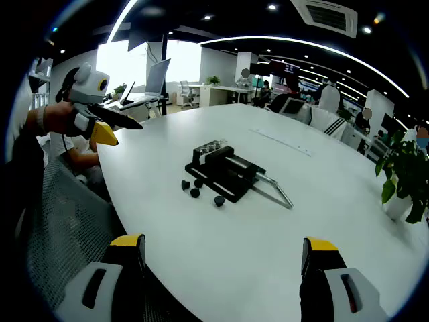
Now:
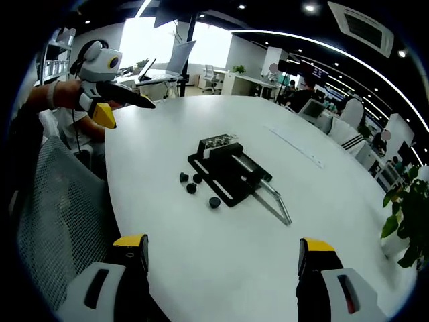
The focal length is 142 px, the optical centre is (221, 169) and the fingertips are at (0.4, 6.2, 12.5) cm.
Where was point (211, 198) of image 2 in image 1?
[216, 198]
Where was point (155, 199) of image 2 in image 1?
[162, 208]
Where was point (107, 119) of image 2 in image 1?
[108, 136]
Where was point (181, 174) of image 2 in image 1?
[183, 181]
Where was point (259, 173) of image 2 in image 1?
[253, 167]
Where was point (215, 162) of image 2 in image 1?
[211, 166]
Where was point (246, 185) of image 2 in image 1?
[244, 181]
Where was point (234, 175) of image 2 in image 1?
[231, 174]
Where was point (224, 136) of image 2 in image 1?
[214, 142]
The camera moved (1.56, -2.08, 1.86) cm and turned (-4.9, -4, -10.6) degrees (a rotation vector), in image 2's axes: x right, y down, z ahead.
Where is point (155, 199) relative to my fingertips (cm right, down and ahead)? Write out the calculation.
Match in image 1: (162, 208)
Lens distortion: small
Corrected for the turn = (162, 208) rotated by (4.9, 4, 10.6) degrees = (169, 184)
Parallax in y = 184 - 199 = -15 px
Pixels from centre = 184 - 169 = 15 px
Depth = (focal length * move down - pixels from centre * move ahead) / parallax = (142 * (-2.08) - 15 * 1.86) / (-15) = (-295.36 - 27.9) / (-15) = -323.26 / (-15) = 21.6 cm
Right of the camera ≈ -11.1 cm
Down from the camera ≈ 5.0 cm
Offset = (right, down, depth) - fingertips = (-11.1, 5.0, 21.6) - (0.4, 6.2, 12.5) = (-11.5, -1.2, 9.1) cm
Is that point where the fingertips would close? no
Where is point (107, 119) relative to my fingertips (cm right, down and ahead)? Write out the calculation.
Match in image 1: (108, 136)
Lens distortion: too large to triangulate
Depth ≈ 13.6 cm
Right of the camera ≈ -15.3 cm
Down from the camera ≈ -6.8 cm
Offset = (right, down, depth) - fingertips = (-15.3, -6.8, 13.6) - (0.4, 6.2, 12.5) = (-15.7, -13.0, 1.1) cm
Is that point where the fingertips would close? no
